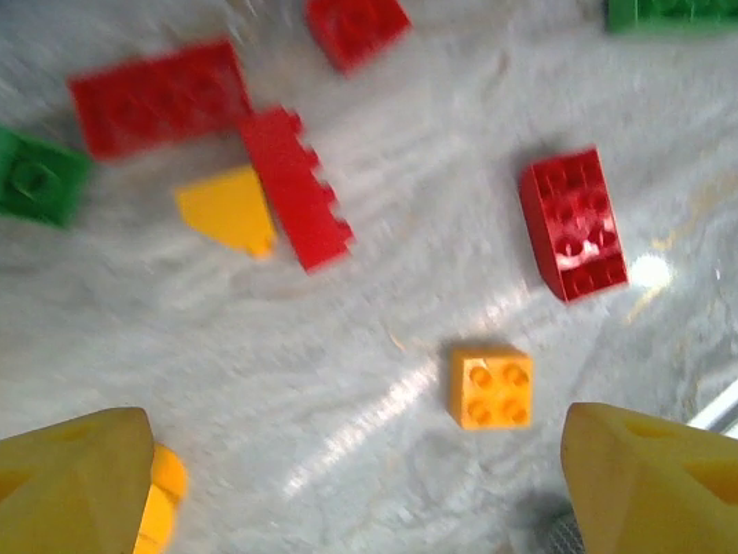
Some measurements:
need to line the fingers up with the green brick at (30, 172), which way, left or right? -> left
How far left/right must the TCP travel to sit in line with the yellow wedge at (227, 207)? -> 4.8 cm left
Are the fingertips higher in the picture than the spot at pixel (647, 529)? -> yes
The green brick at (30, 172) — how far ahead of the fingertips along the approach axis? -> 12.5 cm
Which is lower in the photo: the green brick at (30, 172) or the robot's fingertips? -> the robot's fingertips
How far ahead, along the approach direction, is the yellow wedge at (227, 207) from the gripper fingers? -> 11.9 cm
